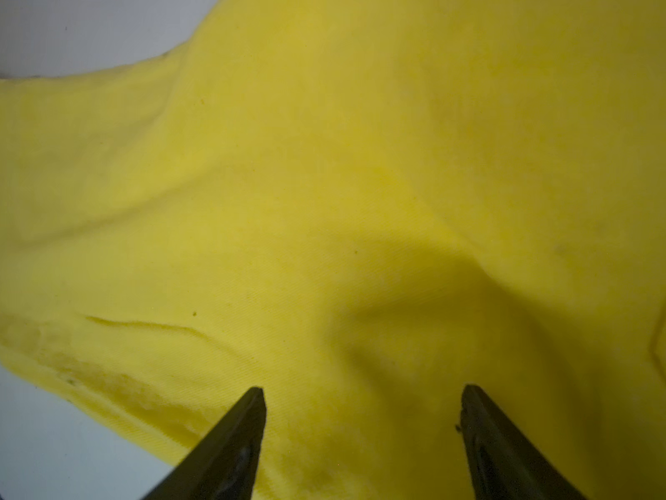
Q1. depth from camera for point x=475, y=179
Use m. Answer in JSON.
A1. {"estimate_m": 0.102}

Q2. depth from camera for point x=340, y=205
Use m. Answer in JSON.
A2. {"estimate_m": 0.124}

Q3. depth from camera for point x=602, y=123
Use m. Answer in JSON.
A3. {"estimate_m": 0.087}

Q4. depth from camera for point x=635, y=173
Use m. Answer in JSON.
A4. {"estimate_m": 0.083}

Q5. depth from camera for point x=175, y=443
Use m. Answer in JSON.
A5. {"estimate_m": 0.155}

